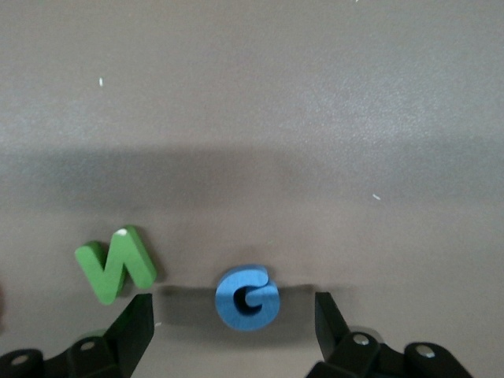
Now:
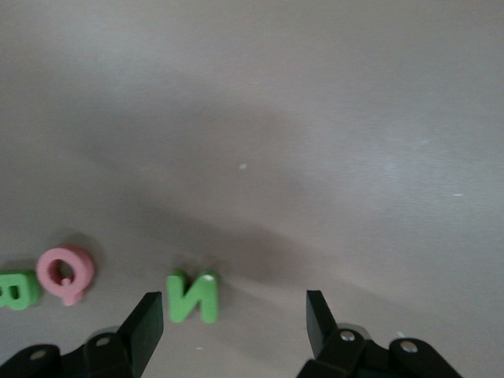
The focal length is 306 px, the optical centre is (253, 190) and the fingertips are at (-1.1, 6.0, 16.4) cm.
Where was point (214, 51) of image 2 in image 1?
out of view
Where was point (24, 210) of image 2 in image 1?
out of view
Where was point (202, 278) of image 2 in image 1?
[115, 235]
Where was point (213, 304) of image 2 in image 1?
[142, 262]
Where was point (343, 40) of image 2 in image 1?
out of view
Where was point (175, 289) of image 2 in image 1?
[90, 264]
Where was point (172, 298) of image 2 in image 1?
[90, 275]
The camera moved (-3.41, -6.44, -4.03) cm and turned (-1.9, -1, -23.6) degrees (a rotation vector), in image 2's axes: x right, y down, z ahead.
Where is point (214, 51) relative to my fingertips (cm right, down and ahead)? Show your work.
Same point in image 1: out of view, so can't triangulate
Depth ≈ 17.2 cm
Right of the camera = (x - centre x) * depth / focal length = (214 - 253) * 17.2 / 306 = -2.2 cm
Down from the camera = (y - centre y) * depth / focal length = (51 - 190) * 17.2 / 306 = -7.8 cm
Offset = (right, down, depth) - fingertips = (-2.2, -7.8, 17.2) - (-1.1, 6.0, 16.4) = (-1.1, -13.8, 0.8) cm
Between the fingers? no
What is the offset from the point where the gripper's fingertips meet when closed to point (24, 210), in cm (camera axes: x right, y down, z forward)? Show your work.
Same point in image 1: out of view, so can't triangulate
Depth ≈ 19.5 cm
Right of the camera ≈ -14.9 cm
Down from the camera ≈ 1.3 cm
Offset = (right, down, depth) - fingertips = (-14.9, 1.3, 19.5) - (-1.1, 6.0, 16.4) = (-13.8, -4.7, 3.1) cm
Between the fingers? no
